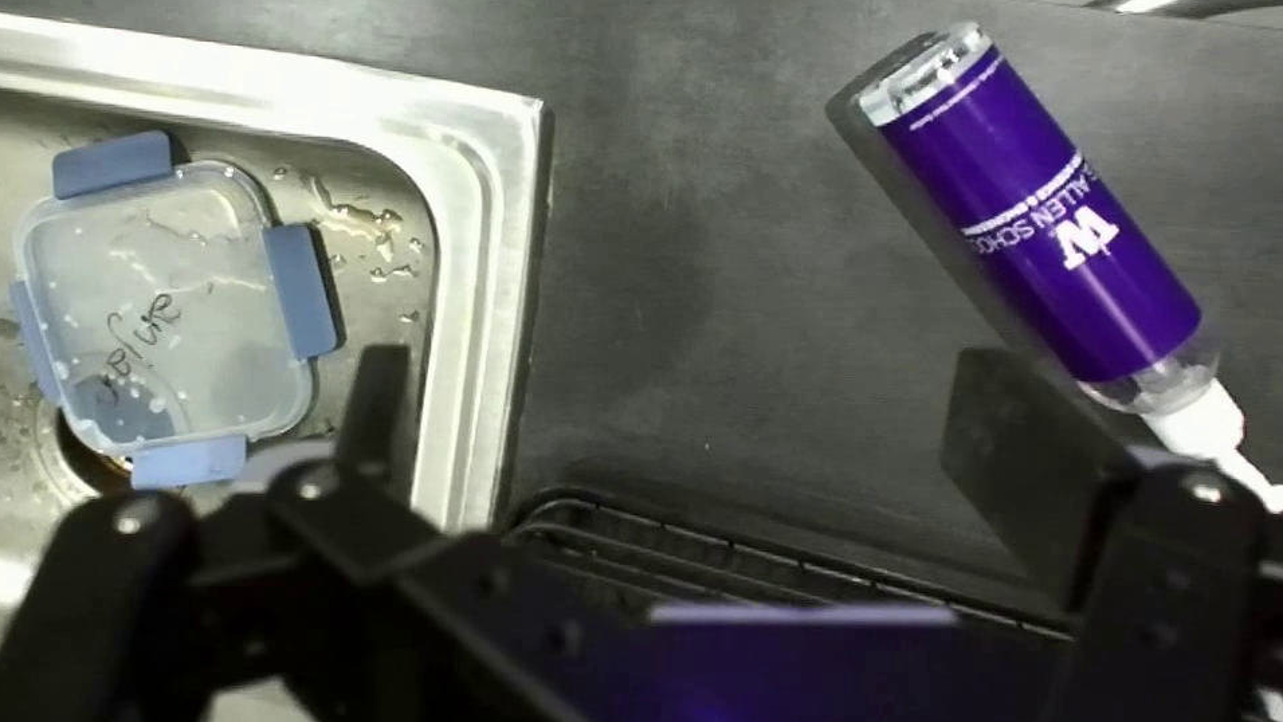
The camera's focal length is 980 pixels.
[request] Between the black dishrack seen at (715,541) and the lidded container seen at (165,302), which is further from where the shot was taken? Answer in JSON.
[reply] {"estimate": "lidded container"}
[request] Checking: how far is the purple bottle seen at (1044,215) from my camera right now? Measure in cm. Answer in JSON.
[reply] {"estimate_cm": 34}
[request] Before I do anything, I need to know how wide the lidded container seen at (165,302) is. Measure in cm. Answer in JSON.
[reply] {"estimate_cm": 20}
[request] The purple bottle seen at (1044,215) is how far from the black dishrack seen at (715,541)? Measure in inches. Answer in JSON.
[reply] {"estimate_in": 7}
